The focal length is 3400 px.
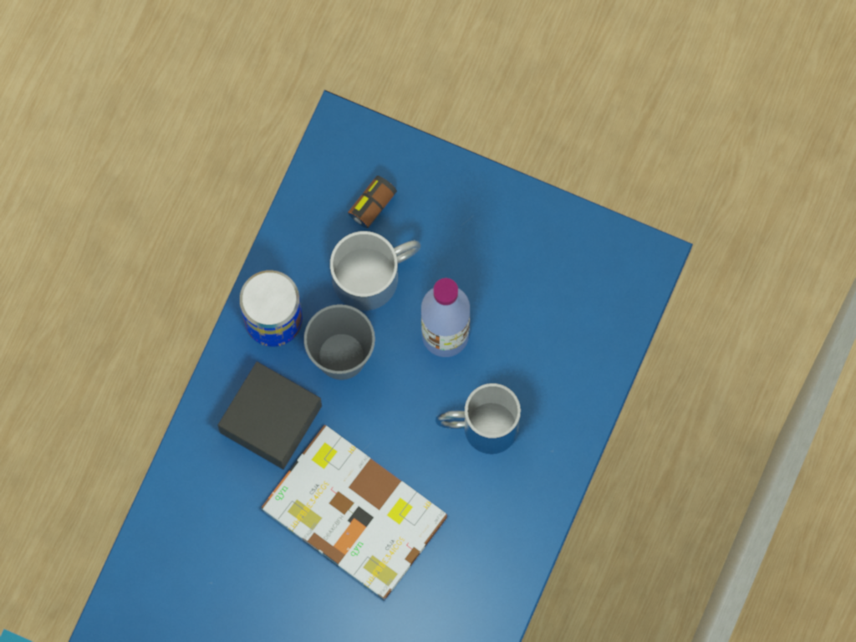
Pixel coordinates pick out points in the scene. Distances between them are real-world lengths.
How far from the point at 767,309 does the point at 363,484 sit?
1148 mm

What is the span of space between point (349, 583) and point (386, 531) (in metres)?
0.080

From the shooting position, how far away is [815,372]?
418.4 cm

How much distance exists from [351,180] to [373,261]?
0.112 m

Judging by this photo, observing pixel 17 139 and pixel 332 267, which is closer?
pixel 332 267

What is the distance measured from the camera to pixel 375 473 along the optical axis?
4.251m

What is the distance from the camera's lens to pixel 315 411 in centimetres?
426.1

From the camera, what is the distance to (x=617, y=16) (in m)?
5.311

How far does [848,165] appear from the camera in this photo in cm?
525.4

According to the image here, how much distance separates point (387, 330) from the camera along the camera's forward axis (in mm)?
4313

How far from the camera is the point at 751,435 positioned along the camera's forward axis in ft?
16.914

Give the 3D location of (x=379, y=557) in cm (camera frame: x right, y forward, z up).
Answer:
(-6.0, 422.6, -29.4)

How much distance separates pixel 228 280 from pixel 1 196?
0.378 m

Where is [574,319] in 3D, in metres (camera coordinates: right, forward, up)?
(0.186, 4.316, 0.002)

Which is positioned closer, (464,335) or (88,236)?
(464,335)

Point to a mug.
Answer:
[486, 419]

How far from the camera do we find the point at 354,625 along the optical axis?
13.864 ft

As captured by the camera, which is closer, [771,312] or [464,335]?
[464,335]

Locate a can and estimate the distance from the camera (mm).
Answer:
(271,308), 4207 mm
